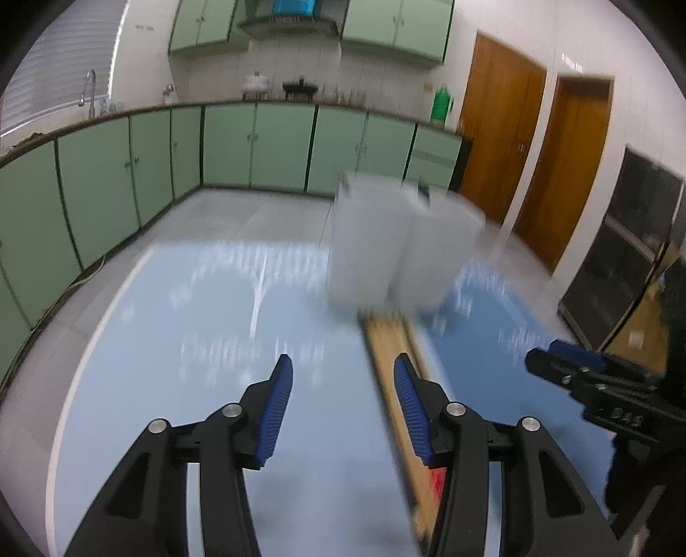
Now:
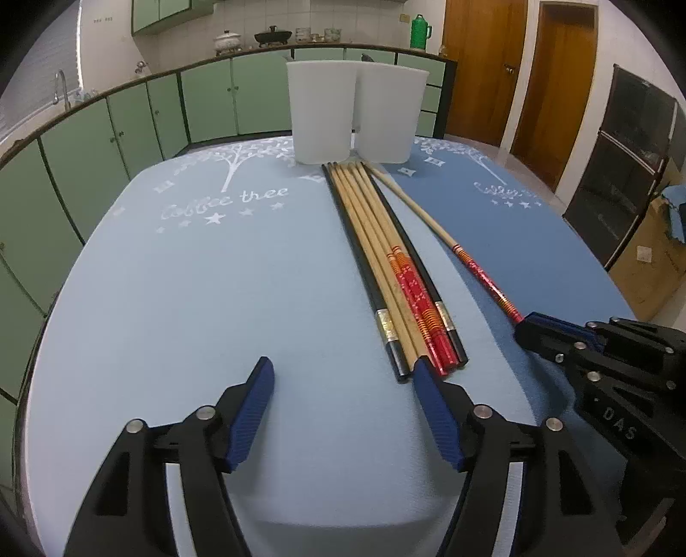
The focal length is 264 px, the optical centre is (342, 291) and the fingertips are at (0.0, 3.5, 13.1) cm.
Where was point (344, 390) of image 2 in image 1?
out of view
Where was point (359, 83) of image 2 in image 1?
[411, 231]
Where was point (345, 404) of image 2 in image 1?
out of view
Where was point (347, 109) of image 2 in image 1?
[394, 255]
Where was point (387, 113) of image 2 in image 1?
[433, 264]
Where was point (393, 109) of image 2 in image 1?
[440, 260]
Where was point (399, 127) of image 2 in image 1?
[441, 278]
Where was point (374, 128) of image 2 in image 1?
[416, 274]
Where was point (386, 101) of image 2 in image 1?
[434, 252]
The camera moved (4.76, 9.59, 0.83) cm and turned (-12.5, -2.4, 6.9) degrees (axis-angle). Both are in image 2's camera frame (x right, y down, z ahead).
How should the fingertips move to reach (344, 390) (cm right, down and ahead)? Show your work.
In image 1: out of view, so can't triangulate
Estimated depth ≈ 11.7 cm
Right of the camera ≈ 0.1 cm
Down from the camera ≈ 4.6 cm
From the fingertips = (right, down, depth) - fingertips = (0.1, 4.6, 11.7) - (0.0, 3.5, 13.1) = (0.1, 1.1, -1.4) cm
Between the fingers? yes
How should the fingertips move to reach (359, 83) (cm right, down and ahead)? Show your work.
In image 1: (411, 231)
Lens distortion: too large to triangulate
Estimated depth ≈ 20.3 cm
Right of the camera ≈ 1.7 cm
Down from the camera ≈ -20.9 cm
From the fingertips = (right, down, depth) - fingertips = (1.7, -20.9, 20.3) - (0.0, 3.5, 13.1) = (1.7, -24.4, 7.2) cm
Between the fingers? no
